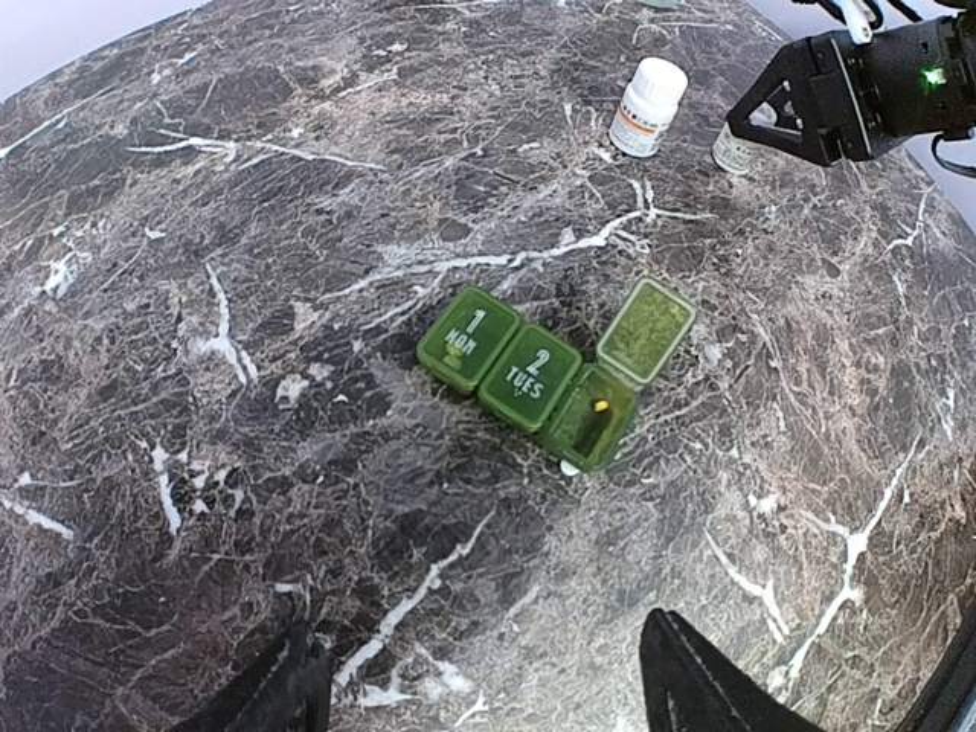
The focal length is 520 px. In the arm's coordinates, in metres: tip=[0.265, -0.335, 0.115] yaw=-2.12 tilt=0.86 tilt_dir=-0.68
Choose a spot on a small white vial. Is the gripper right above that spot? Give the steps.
Small white vial: pixel (659, 84)
Where the gripper would land: (445, 621)
Offset right in the image ≈ 0.107 m
Offset up in the image ≈ 0.254 m
Image right, in the arm's axes = (cos(yaw), sin(yaw)) = (cos(-2.12), sin(-2.12)) = (-0.522, -0.853)
Image up, in the arm's axes = (-sin(yaw), cos(yaw)) = (0.853, -0.522)
Move = offset right × image right + offset up × image up = 0.107 × (-0.522, -0.853) + 0.254 × (0.853, -0.522) = (0.161, -0.224) m
New position = tip + move = (0.265, -0.335) + (0.161, -0.224) = (0.426, -0.559) m
Length of the move = √(0.161² + (-0.224)²) = 0.276 m
Lined up (within 0.02 m)? 0.276 ≥ 0.02, so no
